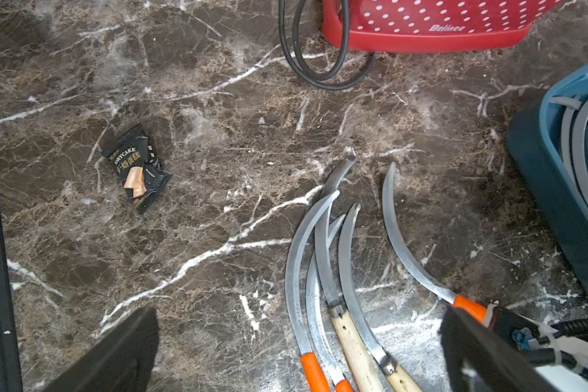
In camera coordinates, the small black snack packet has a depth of 30.9cm.
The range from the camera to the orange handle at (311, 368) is 30.6cm.
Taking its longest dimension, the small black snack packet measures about 7.6cm.
